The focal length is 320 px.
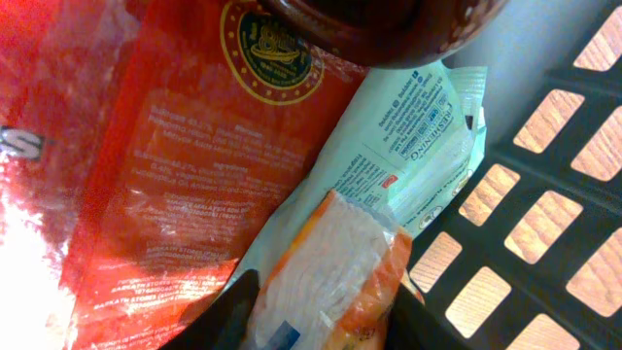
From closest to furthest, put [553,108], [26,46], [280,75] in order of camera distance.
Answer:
[26,46] < [280,75] < [553,108]

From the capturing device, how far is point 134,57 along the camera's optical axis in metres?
0.060

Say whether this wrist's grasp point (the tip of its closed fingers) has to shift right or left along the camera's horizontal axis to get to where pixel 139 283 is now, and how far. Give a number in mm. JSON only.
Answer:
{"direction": "left", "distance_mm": 45}

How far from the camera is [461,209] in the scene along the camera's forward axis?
0.135 meters

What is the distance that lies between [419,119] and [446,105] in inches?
0.42

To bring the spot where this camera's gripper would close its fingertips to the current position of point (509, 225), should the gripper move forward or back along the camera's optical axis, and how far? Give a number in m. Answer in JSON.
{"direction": "forward", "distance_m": 0.024}

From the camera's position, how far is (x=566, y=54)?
0.412ft

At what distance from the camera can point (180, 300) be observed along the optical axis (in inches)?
3.66

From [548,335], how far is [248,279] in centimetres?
9.6

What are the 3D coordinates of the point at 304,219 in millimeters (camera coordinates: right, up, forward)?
(-2, -12, 87)

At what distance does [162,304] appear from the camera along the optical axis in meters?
0.089

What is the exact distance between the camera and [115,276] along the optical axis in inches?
3.05

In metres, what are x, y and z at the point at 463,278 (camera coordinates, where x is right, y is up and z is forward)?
(0.059, -0.041, 0.124)

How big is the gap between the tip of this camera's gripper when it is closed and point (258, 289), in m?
0.017

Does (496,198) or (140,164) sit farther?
(496,198)

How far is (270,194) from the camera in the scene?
0.302 ft

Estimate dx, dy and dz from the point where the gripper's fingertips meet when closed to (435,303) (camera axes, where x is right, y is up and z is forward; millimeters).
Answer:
(51, -19, 34)

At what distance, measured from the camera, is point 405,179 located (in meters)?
0.103

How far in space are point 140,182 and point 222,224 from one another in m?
0.025

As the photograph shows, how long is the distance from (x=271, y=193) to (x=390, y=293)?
42mm

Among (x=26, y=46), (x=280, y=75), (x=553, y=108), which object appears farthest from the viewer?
(x=553, y=108)

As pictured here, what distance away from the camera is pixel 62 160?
6.3 centimetres

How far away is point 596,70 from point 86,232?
17.0 centimetres

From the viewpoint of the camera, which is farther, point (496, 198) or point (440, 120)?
point (496, 198)

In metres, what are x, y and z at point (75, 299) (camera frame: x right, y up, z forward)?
(-0.058, -0.030, 0.075)

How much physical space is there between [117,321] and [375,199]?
3.16 inches
